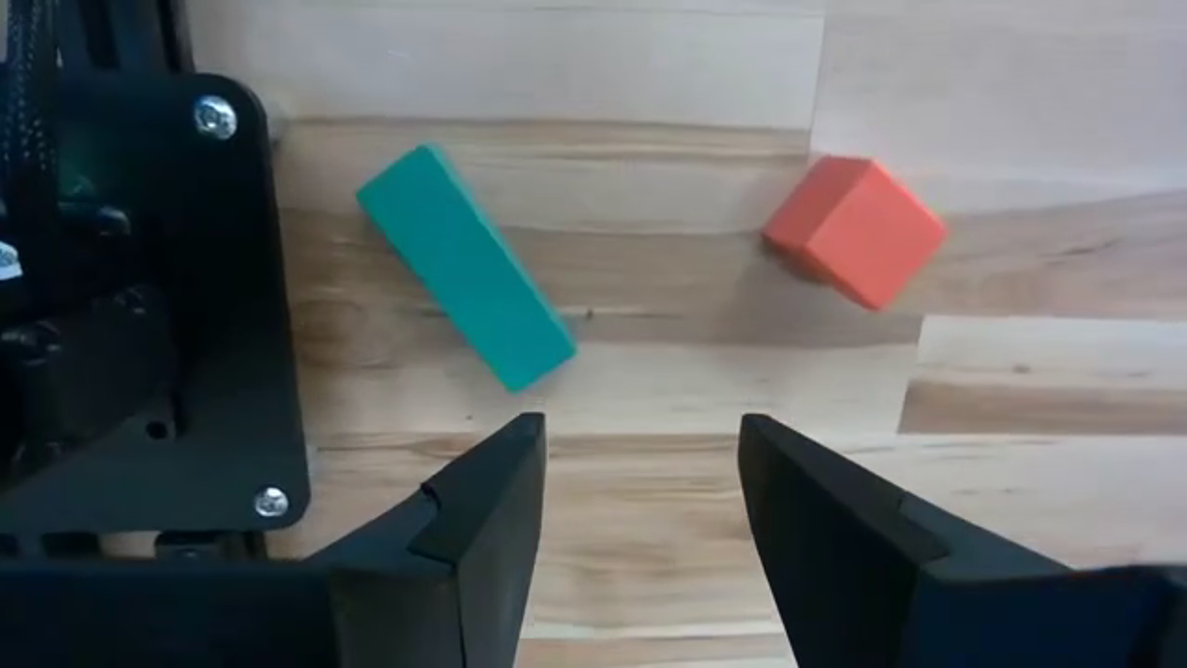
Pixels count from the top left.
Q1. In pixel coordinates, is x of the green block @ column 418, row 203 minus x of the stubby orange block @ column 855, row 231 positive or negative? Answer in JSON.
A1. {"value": "negative"}

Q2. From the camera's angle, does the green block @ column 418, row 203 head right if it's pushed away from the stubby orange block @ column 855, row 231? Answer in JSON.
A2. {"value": "no"}

